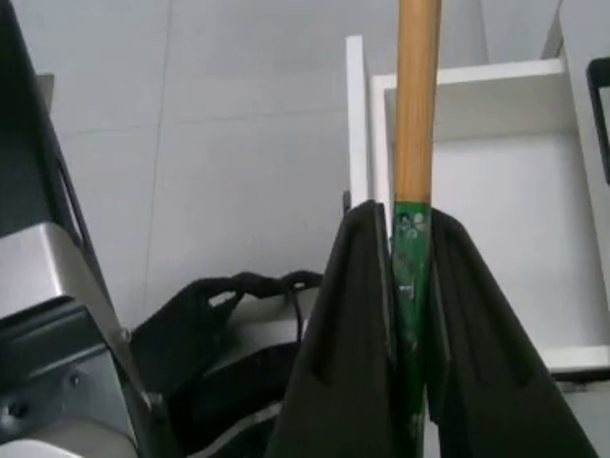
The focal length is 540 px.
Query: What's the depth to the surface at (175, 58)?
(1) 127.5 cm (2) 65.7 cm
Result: (1) 127.5 cm
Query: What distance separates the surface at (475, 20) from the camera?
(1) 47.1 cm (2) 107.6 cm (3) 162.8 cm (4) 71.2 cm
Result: (2) 107.6 cm
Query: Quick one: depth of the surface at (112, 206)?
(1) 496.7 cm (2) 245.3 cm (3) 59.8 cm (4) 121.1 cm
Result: (4) 121.1 cm
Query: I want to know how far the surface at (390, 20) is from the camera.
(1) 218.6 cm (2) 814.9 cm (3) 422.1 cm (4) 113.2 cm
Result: (4) 113.2 cm
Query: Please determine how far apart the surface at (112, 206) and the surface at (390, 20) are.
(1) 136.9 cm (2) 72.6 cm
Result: (2) 72.6 cm
